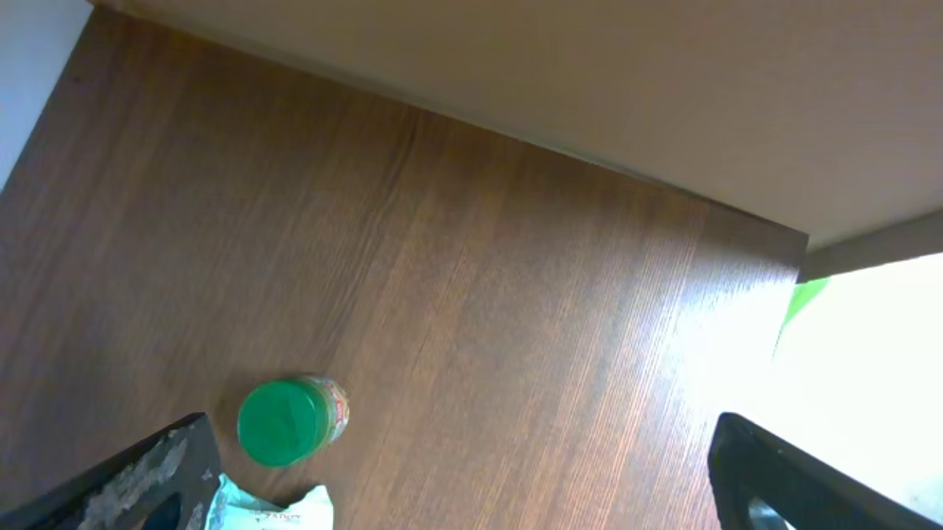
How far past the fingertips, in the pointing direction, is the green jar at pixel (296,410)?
8.6 in
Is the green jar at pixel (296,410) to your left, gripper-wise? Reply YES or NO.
YES
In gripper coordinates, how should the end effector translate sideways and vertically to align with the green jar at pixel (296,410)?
left 5.3 in, down 7.4 in
